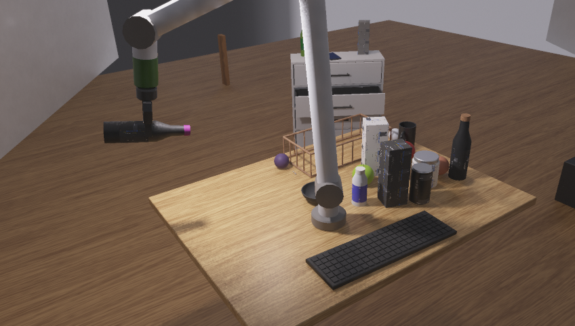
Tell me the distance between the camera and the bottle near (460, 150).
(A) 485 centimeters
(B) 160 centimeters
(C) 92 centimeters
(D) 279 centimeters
(B) 160 centimeters

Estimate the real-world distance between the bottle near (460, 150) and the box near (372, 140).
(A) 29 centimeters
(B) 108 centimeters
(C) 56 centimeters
(A) 29 centimeters

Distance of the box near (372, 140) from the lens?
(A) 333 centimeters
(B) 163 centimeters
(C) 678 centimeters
(B) 163 centimeters

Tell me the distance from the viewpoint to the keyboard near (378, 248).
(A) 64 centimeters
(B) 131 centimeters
(B) 131 centimeters

